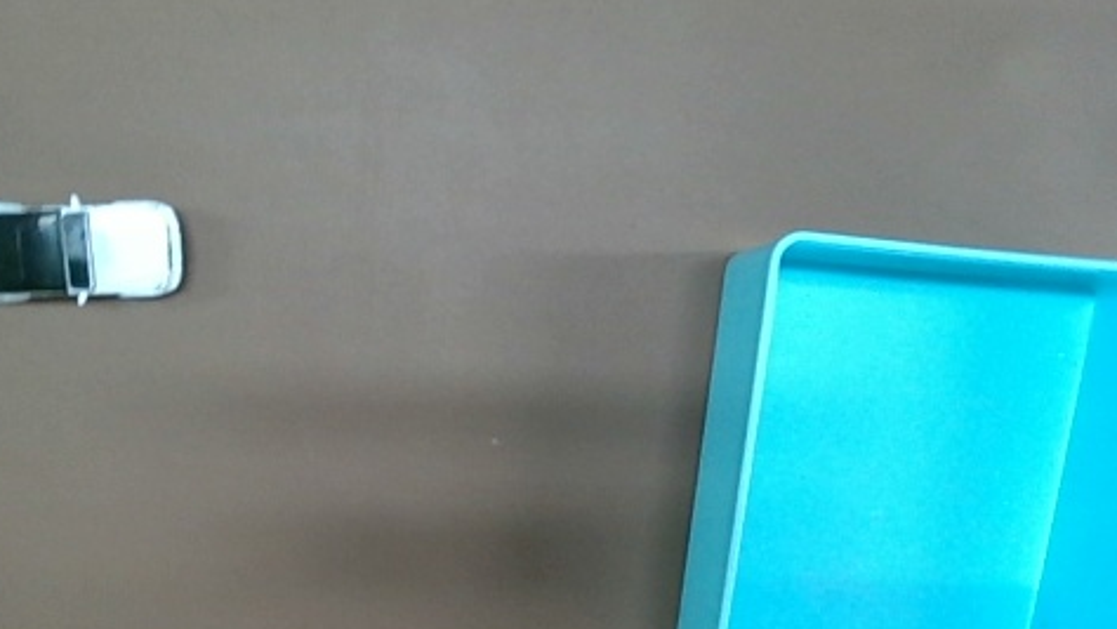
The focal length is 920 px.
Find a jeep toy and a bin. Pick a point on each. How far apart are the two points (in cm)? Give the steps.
Jeep toy: pixel (55, 255), depth ≈ 49.1 cm
Bin: pixel (729, 488), depth ≈ 46.4 cm
Offset across the image ≈ 37.6 cm
Depth offset = 49.1 - 46.4 = 2.7 cm
Straight-line distance = sqrt(offset across the image^2 + depth offset^2) = sqrt(37.6^2 + 2.7^2) = 37.7 cm
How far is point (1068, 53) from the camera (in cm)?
50.7
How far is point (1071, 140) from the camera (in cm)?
51.4
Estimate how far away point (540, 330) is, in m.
0.528
